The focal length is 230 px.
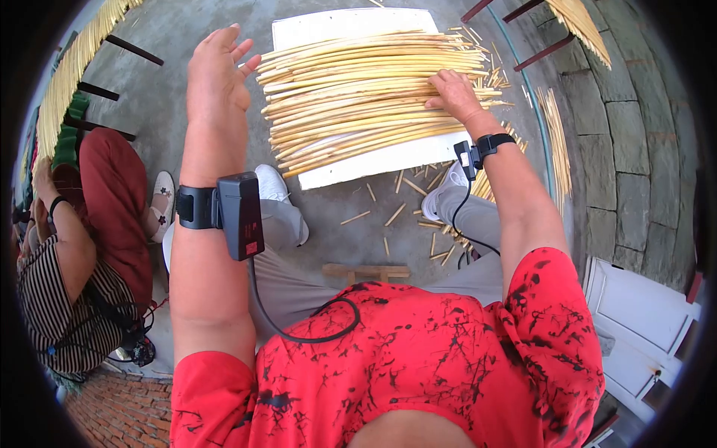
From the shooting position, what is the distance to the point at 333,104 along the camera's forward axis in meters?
0.398

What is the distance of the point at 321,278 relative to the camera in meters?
0.710

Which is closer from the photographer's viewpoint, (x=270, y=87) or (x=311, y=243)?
(x=270, y=87)

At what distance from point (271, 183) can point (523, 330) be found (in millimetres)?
641

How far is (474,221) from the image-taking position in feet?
1.707

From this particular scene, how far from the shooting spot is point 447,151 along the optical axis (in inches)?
18.61

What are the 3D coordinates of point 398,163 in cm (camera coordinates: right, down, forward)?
(7.9, -11.9, 46.1)

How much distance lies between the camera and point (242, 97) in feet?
0.540

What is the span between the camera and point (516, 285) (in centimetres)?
20.9

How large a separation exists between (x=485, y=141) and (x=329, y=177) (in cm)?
29.8

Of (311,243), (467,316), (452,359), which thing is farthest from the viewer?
(311,243)

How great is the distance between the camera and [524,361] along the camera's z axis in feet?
0.415

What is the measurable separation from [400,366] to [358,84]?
1.531ft

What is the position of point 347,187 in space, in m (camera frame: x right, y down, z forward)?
(-0.039, -0.101, 0.688)

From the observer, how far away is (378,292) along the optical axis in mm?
364

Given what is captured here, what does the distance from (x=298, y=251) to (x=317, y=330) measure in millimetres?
515

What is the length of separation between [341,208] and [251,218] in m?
0.541

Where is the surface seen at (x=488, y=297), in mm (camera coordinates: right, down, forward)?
(248, 147, 375)

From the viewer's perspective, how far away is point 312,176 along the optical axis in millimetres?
445

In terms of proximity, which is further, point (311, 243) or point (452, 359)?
point (311, 243)

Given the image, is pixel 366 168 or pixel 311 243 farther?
pixel 311 243

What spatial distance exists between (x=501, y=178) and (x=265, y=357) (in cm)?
38.5

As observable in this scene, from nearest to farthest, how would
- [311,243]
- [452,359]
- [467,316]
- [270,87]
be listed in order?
[452,359], [467,316], [270,87], [311,243]
